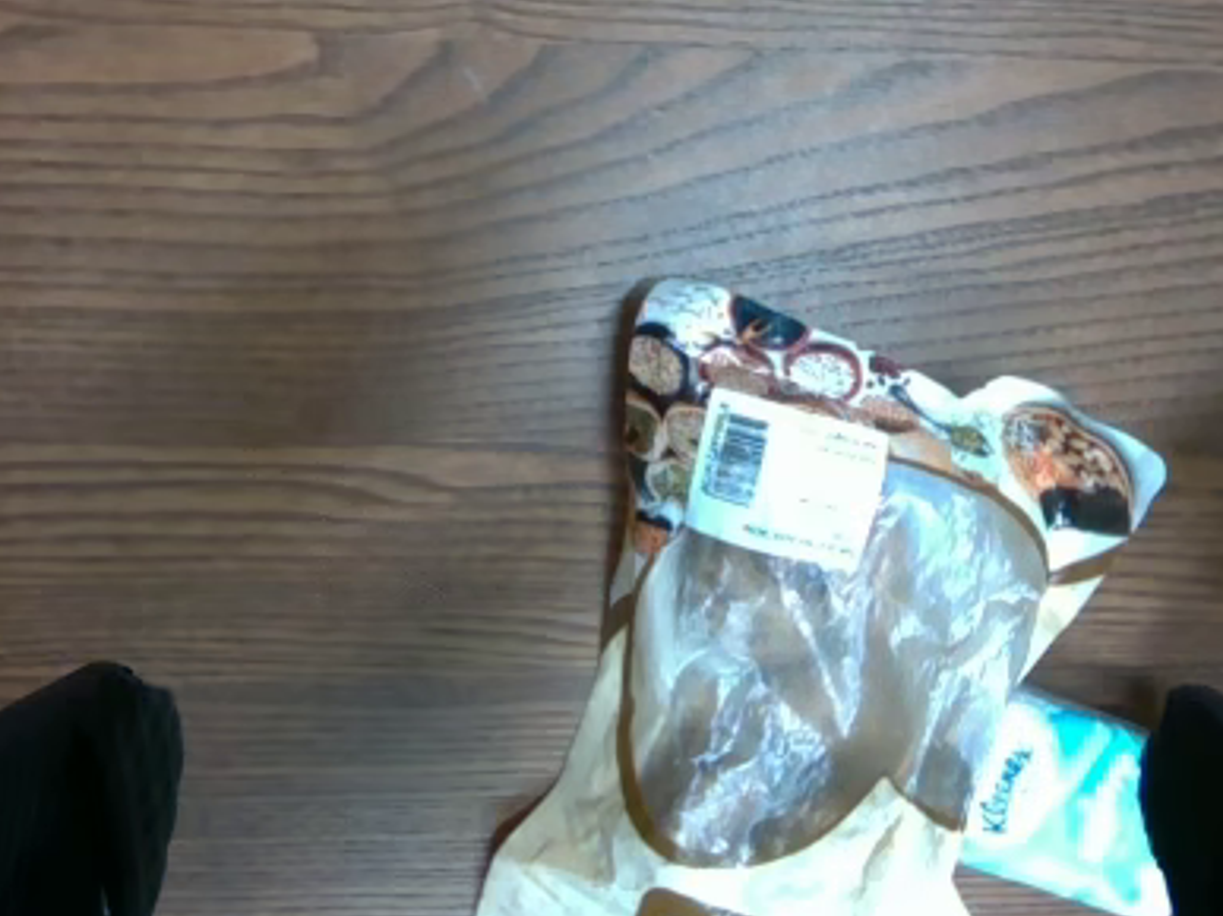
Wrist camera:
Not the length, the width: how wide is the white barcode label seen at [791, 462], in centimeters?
4.8 centimeters
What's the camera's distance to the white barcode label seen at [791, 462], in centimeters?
27.1 centimeters
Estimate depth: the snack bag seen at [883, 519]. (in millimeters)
271 millimeters
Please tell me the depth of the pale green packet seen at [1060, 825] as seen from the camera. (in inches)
12.0 inches
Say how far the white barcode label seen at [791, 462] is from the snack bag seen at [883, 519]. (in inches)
1.1 inches
